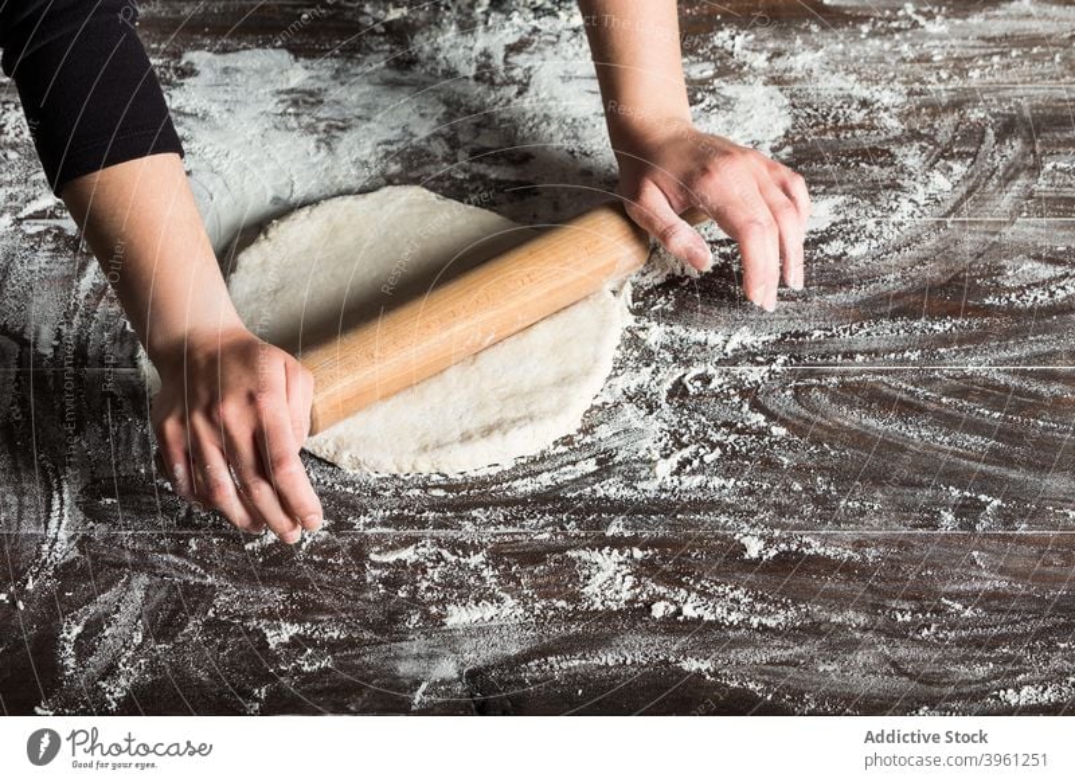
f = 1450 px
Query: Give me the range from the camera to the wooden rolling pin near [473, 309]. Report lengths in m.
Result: Maybe 0.923 meters.
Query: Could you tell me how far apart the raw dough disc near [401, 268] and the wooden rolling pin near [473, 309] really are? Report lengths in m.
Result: Somewhere around 0.110 meters.
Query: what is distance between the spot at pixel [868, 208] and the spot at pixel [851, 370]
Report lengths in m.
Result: Roughly 0.144 meters.
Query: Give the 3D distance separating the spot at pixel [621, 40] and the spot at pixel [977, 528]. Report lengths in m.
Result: About 0.415 meters.
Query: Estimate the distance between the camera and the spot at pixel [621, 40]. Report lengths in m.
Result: 1.030 meters.
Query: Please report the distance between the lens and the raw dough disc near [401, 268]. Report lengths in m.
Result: Depth: 1.012 meters.
